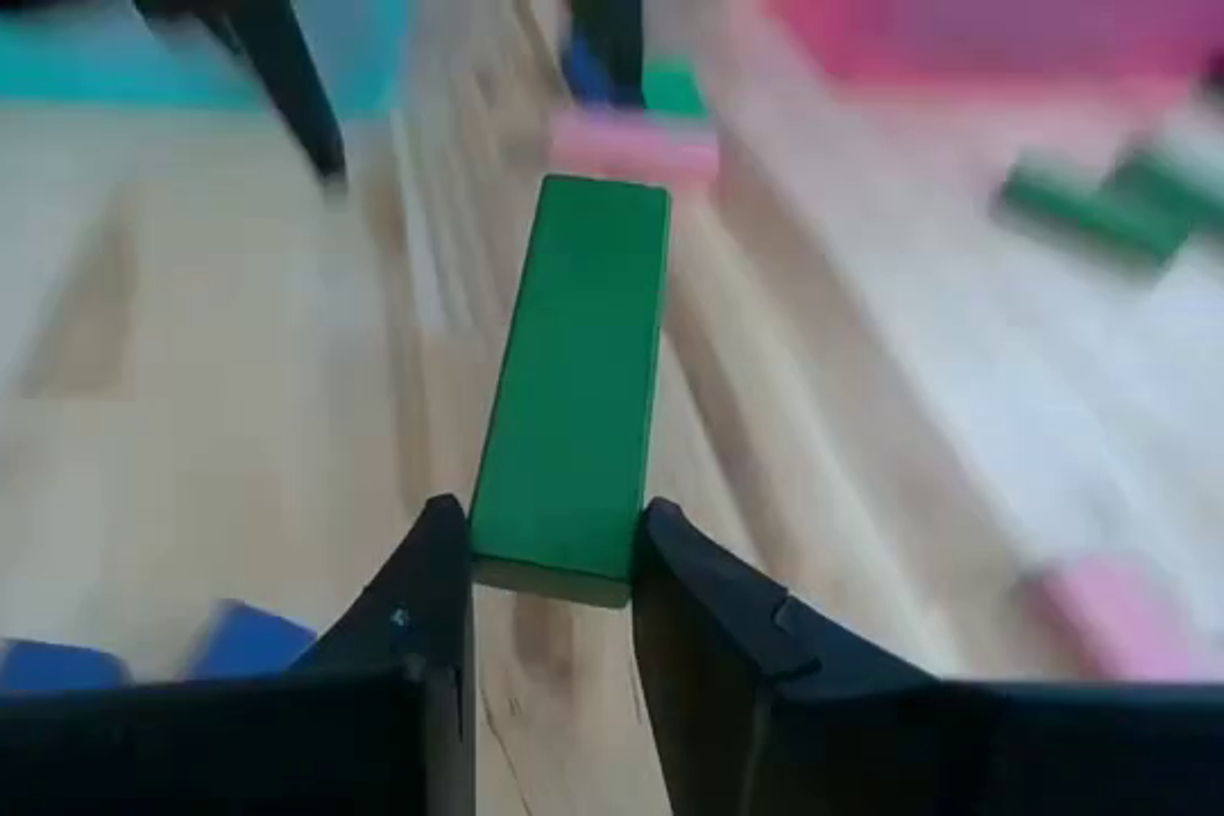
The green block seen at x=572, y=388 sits 0.11 meters from the camera.
